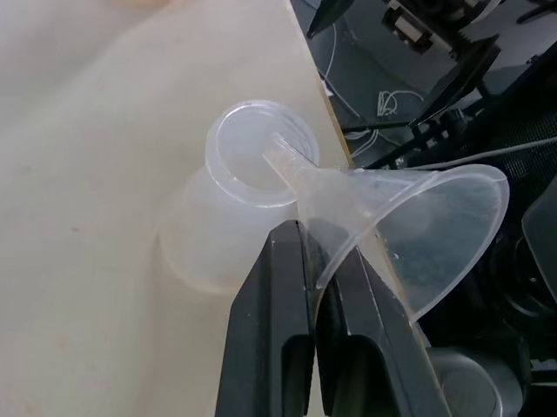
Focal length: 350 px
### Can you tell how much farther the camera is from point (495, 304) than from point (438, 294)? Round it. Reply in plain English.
32 centimetres more distance.

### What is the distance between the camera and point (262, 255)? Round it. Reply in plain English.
Roughly 7 centimetres from the viewpoint.

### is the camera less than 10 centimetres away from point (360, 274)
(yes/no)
yes

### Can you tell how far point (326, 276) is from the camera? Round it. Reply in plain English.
Roughly 7 centimetres from the viewpoint.

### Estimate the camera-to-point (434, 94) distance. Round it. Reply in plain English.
Point (434, 94) sits about 24 centimetres away.

